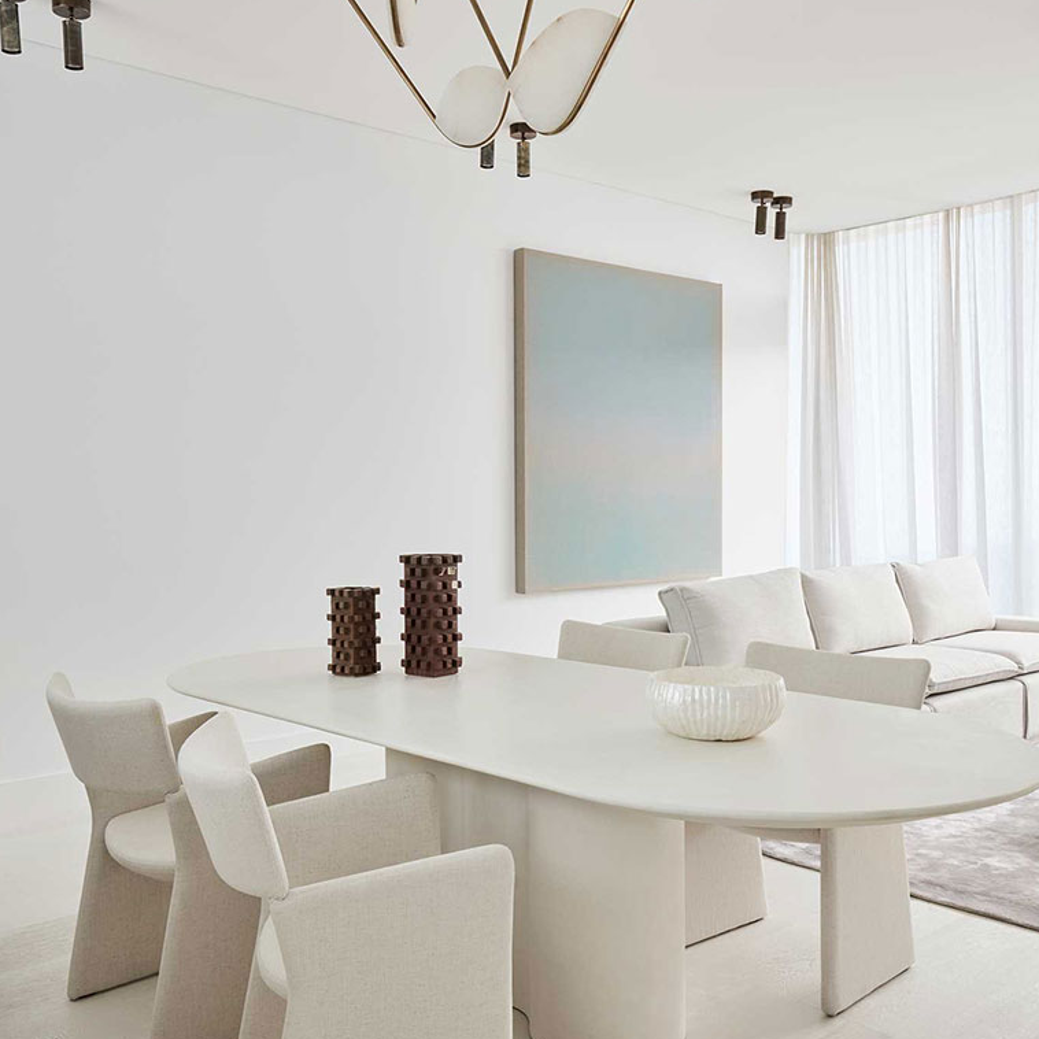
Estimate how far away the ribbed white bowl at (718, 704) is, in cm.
205.5
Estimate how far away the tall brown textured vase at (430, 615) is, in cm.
281.1
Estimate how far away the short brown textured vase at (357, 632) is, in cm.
284.4
